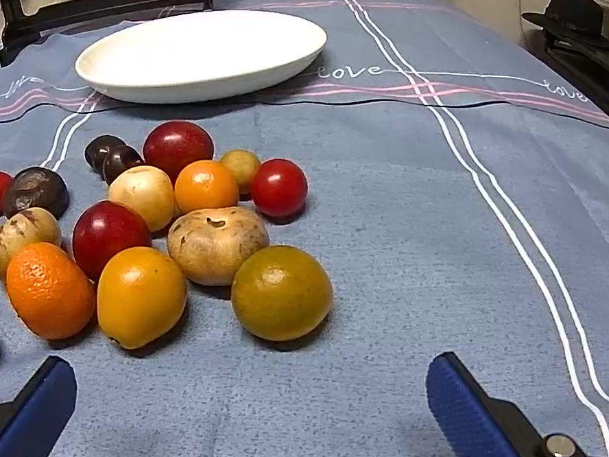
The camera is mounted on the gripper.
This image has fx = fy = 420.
- With only leftward moves allowed in the camera's view, which of the yellow-green fruit at pixel <283, 293> or the maroon fruit at pixel <108, 228> should be moved to close the gap between them?
- the yellow-green fruit
- If the arm reached for the image centre instead of the maroon fruit at pixel <108, 228>, which way would it be off from the maroon fruit at pixel <108, 228>, right or left?
- right
